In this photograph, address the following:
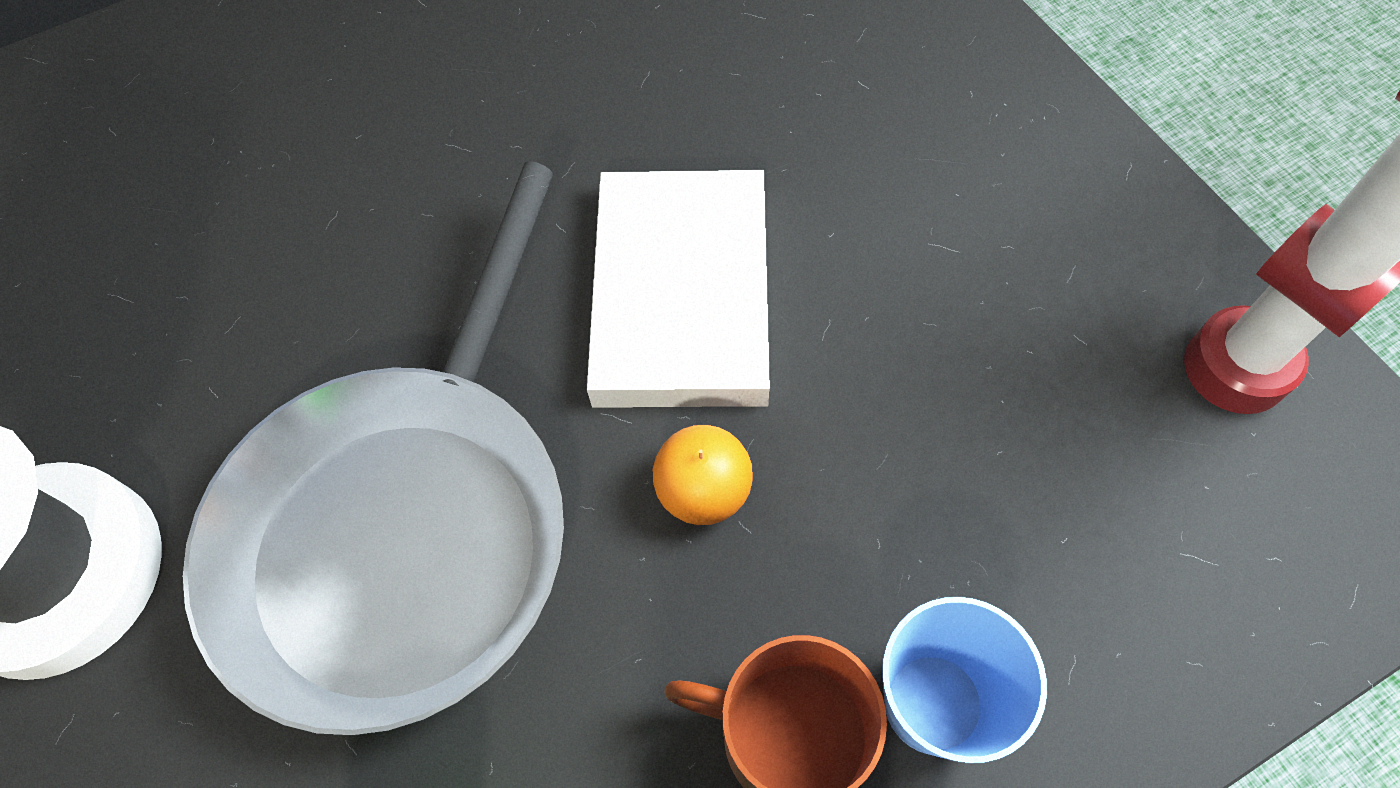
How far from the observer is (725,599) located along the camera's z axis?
2.131ft

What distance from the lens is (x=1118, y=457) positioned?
68.4 cm

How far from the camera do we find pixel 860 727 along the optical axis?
1.996 ft

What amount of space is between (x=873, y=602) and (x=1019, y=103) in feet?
1.448

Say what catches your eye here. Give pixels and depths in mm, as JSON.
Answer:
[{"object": "mug", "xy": [795, 715], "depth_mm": 613}, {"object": "pan", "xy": [381, 533], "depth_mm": 672}]

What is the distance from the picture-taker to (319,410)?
2.239ft

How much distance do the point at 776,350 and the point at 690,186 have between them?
0.144m

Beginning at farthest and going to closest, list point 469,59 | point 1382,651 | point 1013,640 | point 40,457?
point 469,59, point 40,457, point 1382,651, point 1013,640

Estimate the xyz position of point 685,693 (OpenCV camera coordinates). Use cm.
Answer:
(-0.8, 16.8, 55.9)

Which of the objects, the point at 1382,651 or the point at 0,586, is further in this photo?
the point at 1382,651

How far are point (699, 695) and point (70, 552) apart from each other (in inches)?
15.90

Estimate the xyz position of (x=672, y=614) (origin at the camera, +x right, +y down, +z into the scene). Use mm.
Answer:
(-18, 143, 646)

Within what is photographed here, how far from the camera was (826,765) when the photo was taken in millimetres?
599

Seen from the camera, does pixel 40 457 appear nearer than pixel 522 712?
No

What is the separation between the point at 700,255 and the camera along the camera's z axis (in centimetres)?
73.0

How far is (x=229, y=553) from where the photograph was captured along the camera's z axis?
651 mm

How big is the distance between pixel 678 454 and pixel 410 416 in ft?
0.667

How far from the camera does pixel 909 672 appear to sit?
622 millimetres
